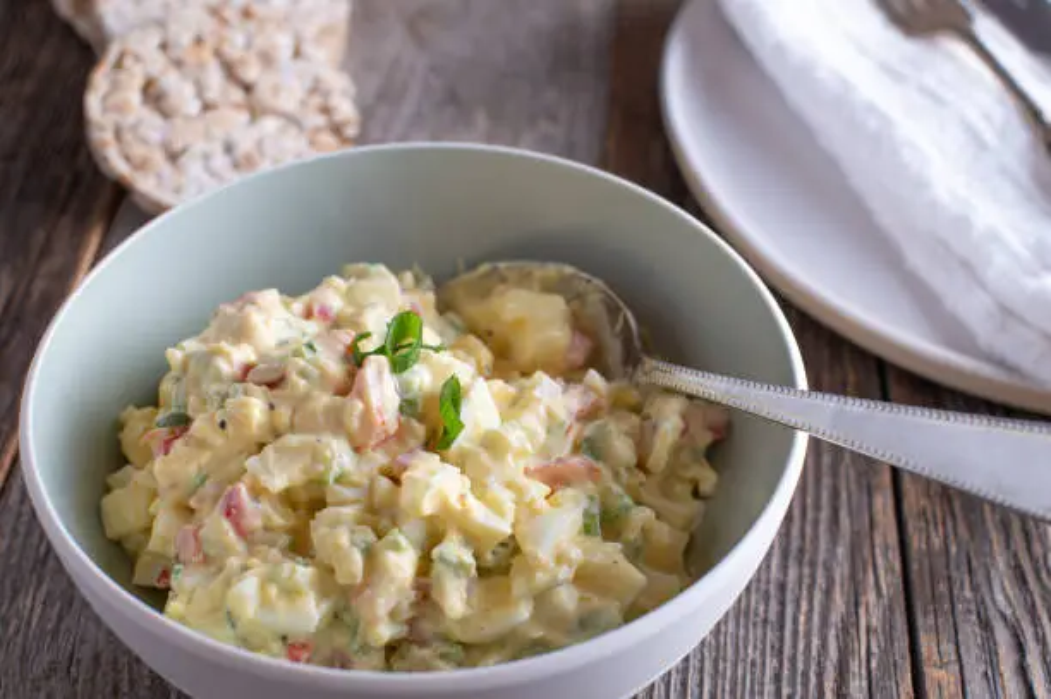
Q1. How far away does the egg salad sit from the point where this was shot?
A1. 33.1 centimeters

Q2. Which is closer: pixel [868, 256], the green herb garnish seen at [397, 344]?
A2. The green herb garnish seen at [397, 344]

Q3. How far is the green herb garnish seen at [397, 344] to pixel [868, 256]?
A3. 15.3 centimeters

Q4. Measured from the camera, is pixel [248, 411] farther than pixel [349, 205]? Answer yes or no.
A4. No

